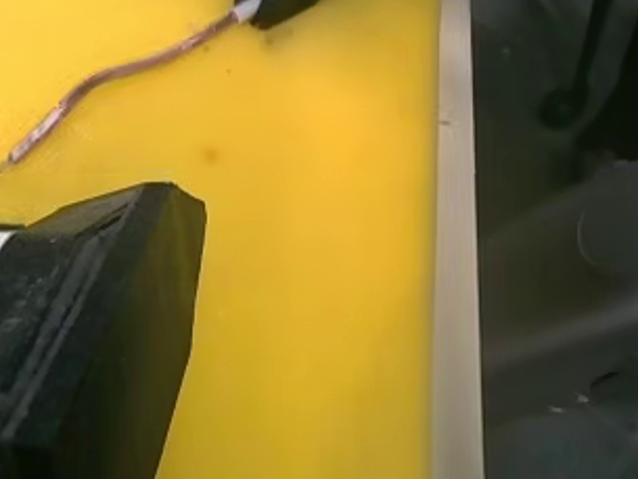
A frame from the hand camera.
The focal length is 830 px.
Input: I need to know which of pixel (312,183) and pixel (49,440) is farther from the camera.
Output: pixel (312,183)
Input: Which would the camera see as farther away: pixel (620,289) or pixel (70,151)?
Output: pixel (620,289)
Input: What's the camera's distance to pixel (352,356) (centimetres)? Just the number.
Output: 19.1
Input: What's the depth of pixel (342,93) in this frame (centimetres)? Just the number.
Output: 23.5
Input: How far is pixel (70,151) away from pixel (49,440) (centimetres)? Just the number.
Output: 16.5
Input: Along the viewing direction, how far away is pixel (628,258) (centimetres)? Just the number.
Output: 36.8
